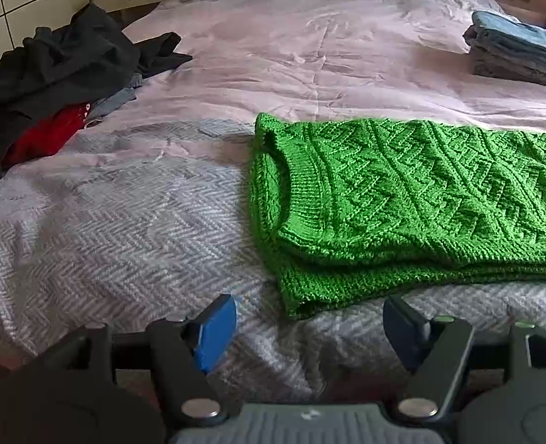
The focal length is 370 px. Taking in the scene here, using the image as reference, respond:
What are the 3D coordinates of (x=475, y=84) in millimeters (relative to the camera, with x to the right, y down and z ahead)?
(387, -268, 608)

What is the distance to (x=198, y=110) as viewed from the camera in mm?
507

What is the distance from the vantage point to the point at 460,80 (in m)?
0.623

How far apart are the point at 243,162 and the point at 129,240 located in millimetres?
158

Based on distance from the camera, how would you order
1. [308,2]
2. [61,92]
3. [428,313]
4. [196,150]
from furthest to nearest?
1. [308,2]
2. [61,92]
3. [196,150]
4. [428,313]

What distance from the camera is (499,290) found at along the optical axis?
8.69 inches

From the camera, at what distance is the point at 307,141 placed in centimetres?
39.3

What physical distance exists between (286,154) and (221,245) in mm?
131

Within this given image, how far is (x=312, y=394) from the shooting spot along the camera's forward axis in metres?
0.224

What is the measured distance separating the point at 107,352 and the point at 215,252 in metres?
0.196

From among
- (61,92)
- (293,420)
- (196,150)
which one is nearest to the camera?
(293,420)

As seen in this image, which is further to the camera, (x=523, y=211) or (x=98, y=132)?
(x=98, y=132)

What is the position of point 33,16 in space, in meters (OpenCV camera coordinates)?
(-1.346, -1.089, 1.483)

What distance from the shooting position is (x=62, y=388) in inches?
2.45

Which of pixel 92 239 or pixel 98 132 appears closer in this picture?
pixel 92 239

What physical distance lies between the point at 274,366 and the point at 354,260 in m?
0.087

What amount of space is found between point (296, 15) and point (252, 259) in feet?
3.142

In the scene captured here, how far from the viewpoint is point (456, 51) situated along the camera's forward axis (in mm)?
739

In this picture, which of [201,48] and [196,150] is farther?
[201,48]

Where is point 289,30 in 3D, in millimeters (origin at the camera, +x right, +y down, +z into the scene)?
(33, -484, 855)

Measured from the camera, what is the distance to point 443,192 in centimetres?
30.8

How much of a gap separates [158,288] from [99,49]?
49.0 cm

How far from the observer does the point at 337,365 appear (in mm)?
223
